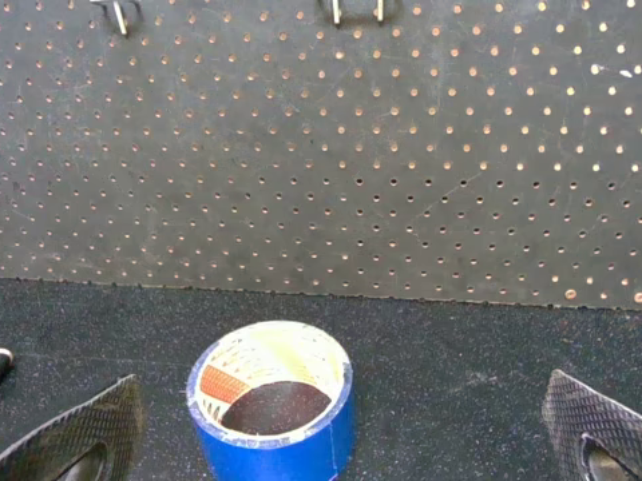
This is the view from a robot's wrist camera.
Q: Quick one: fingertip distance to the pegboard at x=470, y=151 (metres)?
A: The pegboard at x=470, y=151 is located 0.246 m from the end effector's fingertips.
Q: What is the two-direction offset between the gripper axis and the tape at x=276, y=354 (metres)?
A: To line the gripper up with the tape at x=276, y=354 in its own frame, it should move 0.047 m to the left and 0.123 m down.
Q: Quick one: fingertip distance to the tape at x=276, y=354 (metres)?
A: The tape at x=276, y=354 is located 0.194 m from the end effector's fingertips.
